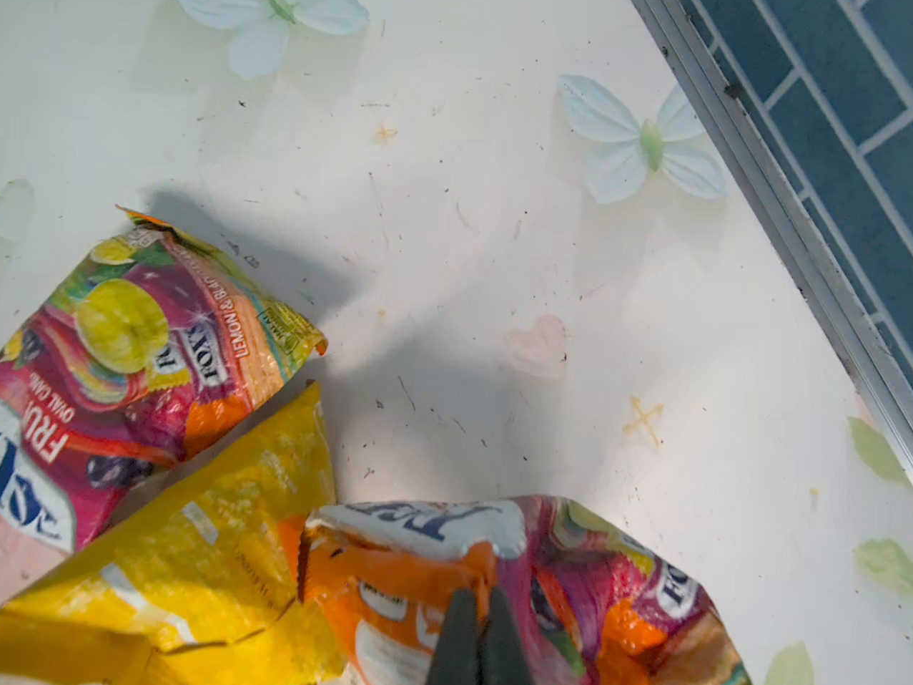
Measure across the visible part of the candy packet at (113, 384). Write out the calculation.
True size ≈ 9.5 cm
Endpoints: (35, 313), (191, 455)
Size in the image = √((191 − 35)² + (455 − 313)²) = 211 px
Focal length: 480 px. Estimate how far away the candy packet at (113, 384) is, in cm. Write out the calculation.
Depth = focal length × true size ÷ size in the image = 480 × 9.5 ÷ 211 = 21.6 cm
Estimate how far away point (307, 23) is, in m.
0.300
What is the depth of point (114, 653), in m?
0.153
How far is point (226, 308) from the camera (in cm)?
20.9
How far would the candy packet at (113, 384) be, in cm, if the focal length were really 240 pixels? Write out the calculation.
Depth = focal length × true size ÷ size in the image = 240 × 9.5 ÷ 211 = 10.8 cm
